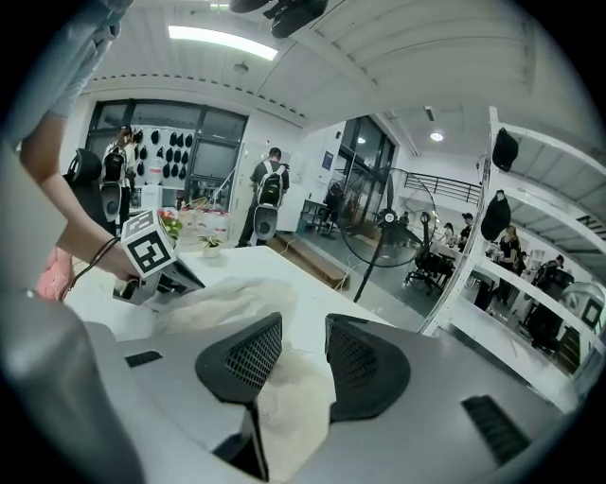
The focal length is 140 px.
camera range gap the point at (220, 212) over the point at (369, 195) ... 1.34 m.
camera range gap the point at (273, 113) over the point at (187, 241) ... 0.32 m.
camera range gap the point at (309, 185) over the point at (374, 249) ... 2.28 m.
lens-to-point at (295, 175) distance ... 2.87 m.
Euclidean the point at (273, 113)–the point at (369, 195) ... 2.86 m.
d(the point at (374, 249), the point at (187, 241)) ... 2.66 m.
